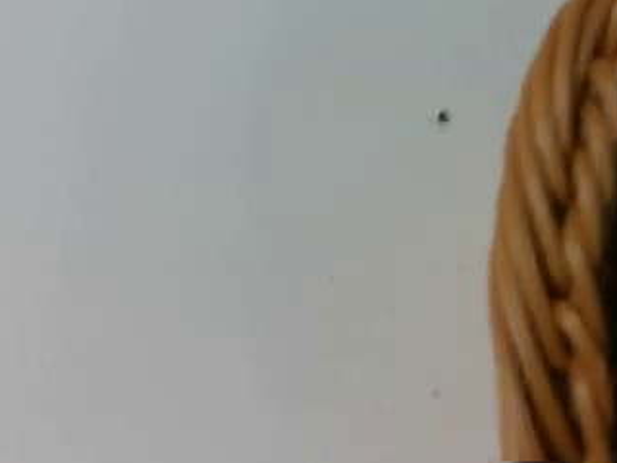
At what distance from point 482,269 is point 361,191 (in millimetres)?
28

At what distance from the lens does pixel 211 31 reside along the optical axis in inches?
8.87

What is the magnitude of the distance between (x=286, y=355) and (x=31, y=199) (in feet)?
0.180

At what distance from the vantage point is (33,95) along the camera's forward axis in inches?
8.64

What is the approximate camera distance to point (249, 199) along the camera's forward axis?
0.225m

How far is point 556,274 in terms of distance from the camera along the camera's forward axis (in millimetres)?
176

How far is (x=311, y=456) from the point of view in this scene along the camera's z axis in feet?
0.734

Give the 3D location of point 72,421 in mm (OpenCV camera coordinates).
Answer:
(-42, 34, 218)

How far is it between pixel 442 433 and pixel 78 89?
0.309ft

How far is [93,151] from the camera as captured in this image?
0.724ft

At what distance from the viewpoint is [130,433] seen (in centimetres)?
21.9

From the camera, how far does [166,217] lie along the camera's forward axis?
22.2 cm

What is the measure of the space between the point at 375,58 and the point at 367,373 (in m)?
0.061

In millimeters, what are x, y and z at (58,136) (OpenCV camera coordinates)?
(-46, -18, 220)

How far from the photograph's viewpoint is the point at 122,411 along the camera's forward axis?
0.219 meters

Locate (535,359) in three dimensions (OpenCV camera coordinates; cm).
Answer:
(3.3, 1.9, 17.4)

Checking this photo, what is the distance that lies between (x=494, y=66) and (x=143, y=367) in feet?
0.292

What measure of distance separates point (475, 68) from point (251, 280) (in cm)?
6.1
